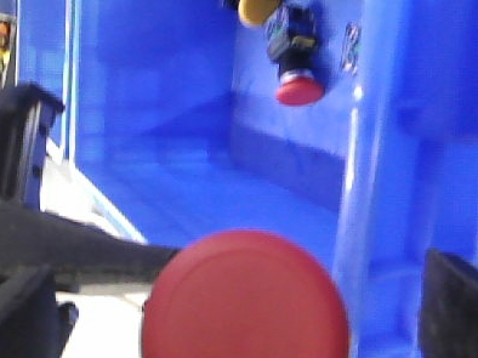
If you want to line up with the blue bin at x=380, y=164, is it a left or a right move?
Right
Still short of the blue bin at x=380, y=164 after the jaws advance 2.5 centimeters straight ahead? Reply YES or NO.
YES
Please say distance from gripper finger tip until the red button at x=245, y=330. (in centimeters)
0.7 centimeters
